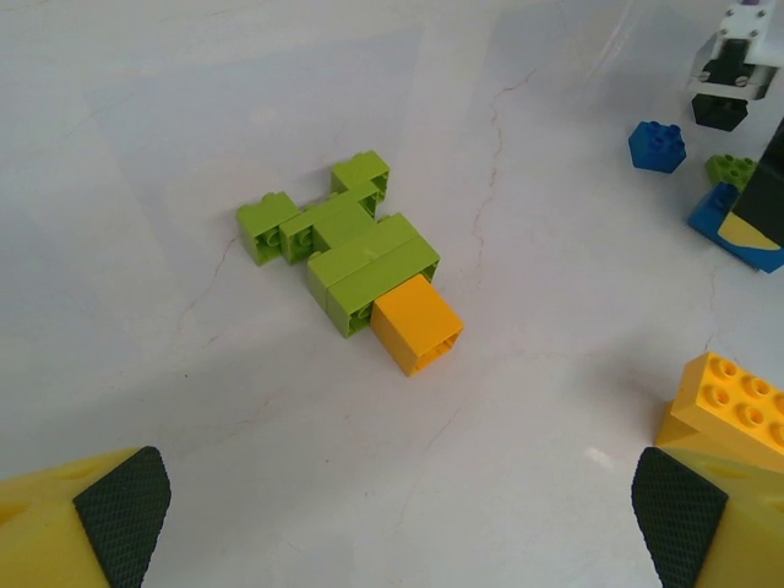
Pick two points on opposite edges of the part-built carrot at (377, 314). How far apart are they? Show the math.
True span ≈ 11.1 cm
Endpoints: (314, 204), (412, 374)
Apparent span = √((412 − 314)² + (374 − 204)²) = 196 px
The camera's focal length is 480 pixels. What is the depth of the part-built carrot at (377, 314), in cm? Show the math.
Depth = focal length × true span ÷ apparent span = 480 × 11.1 ÷ 196 = 27.2 cm
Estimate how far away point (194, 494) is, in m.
0.225
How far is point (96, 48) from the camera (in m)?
0.358
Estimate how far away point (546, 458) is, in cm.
25.5
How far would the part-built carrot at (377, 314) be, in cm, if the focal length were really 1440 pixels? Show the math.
Depth = focal length × true span ÷ apparent span = 1440 × 11.1 ÷ 196 = 81.6 cm
